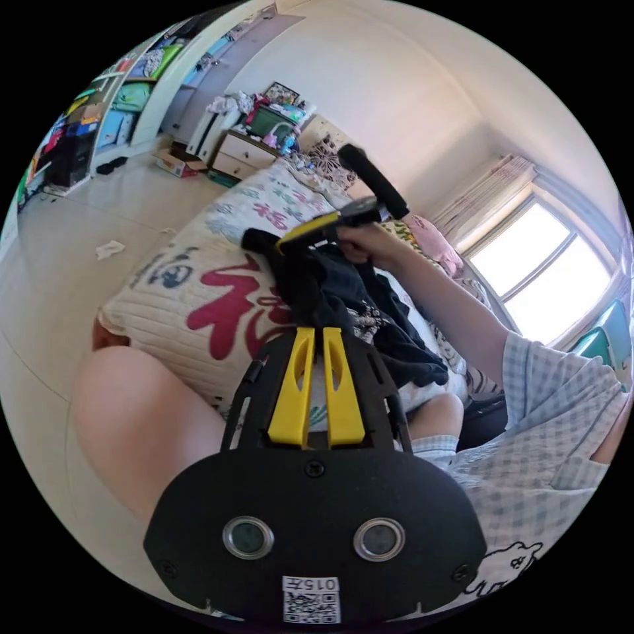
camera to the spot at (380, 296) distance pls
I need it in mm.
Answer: 489
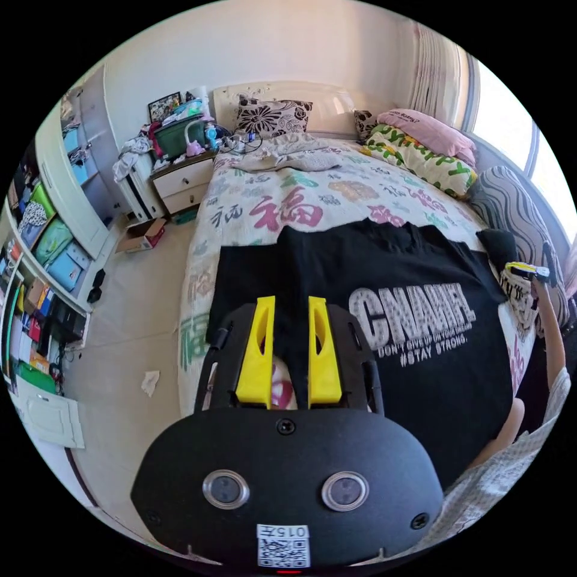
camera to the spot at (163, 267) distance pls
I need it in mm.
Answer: 918
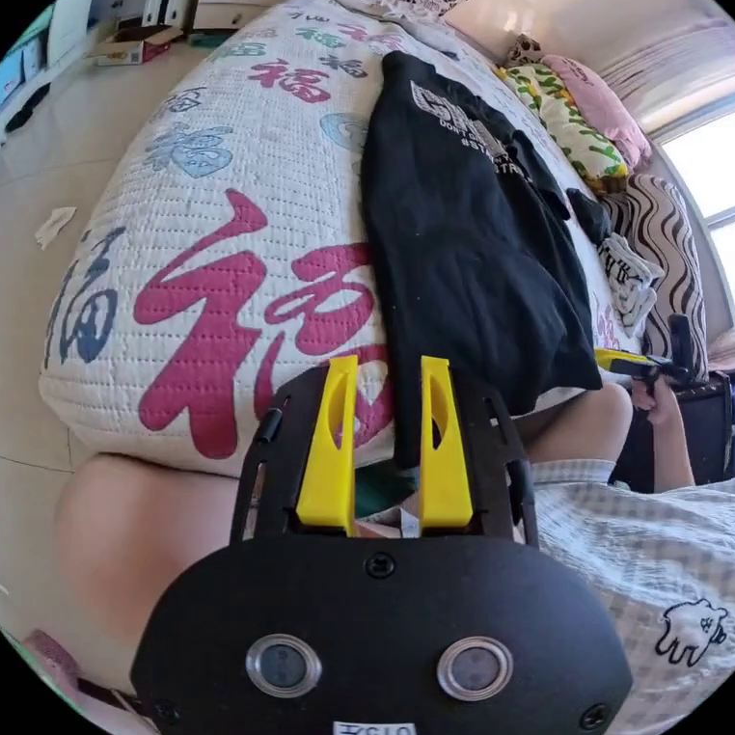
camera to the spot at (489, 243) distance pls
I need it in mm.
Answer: 266
